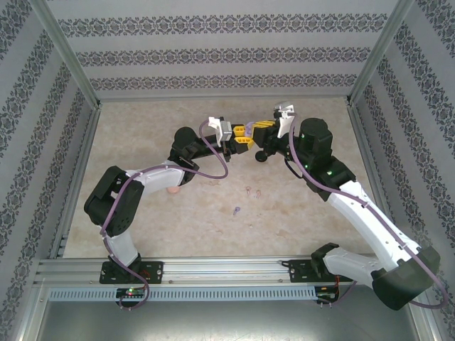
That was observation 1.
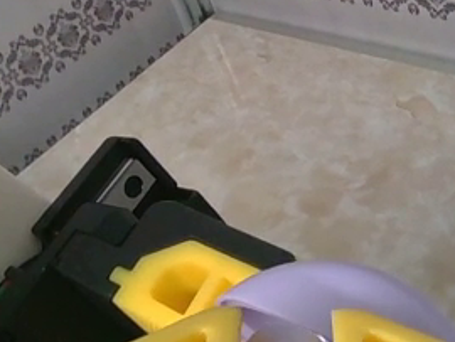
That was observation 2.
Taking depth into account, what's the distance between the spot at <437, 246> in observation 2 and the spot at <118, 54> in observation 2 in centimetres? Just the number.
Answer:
54.5
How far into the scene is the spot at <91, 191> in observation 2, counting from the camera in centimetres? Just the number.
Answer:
17.8
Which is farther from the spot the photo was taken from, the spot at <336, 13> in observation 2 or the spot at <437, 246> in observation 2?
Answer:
spot at <336, 13> in observation 2
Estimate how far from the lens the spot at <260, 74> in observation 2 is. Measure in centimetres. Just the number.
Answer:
76.5
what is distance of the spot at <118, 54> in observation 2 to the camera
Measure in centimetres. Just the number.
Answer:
90.6
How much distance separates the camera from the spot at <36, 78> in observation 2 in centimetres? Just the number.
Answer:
83.6
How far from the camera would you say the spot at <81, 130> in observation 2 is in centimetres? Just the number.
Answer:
80.3
